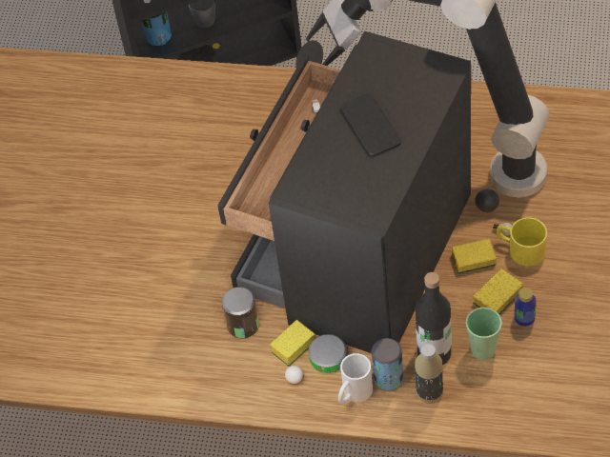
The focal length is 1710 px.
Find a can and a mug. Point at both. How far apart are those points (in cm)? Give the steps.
Can: at (240, 312), depth ≈ 379.6 cm
Mug: at (526, 241), depth ≈ 397.2 cm
Gap in the image plane ≈ 67.5 cm
Depth gap = 397.2 − 379.6 = 17.6 cm
Straight-line distance = √(gap in the image plane² + depth gap²) = √(67.5² + 17.6²) = 69.8 cm
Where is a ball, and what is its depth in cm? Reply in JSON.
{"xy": [294, 374], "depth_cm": 377.6}
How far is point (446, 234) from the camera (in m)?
3.957
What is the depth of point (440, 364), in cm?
365.4
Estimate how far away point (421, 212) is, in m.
3.673
